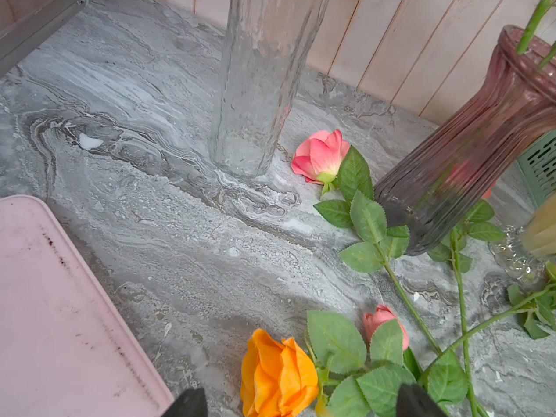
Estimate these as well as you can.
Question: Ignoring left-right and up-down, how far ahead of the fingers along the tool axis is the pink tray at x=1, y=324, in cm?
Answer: 7.4

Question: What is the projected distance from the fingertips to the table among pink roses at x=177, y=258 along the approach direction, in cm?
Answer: 16.5

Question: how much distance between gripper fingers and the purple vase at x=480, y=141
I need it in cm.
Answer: 25.5

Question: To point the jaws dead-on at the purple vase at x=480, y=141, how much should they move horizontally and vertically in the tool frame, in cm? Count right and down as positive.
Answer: 15.6, -3.6

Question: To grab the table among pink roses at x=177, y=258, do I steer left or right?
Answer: left

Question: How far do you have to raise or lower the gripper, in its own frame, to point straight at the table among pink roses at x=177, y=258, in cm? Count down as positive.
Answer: 5.5

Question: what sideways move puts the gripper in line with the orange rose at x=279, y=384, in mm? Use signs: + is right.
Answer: -14

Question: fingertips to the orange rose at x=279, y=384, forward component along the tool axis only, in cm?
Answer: 6.8

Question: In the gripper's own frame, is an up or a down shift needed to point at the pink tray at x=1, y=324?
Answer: down

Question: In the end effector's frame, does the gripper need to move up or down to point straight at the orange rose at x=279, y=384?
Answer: down

